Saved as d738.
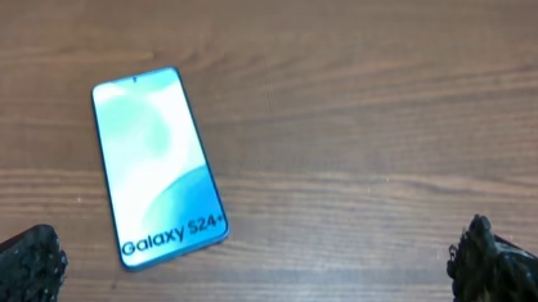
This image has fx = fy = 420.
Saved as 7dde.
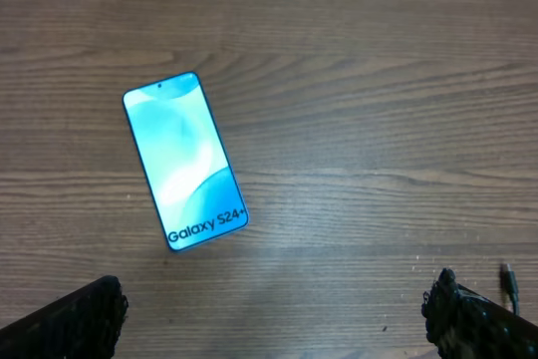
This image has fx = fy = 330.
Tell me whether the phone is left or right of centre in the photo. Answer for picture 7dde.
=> left
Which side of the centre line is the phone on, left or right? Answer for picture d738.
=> left
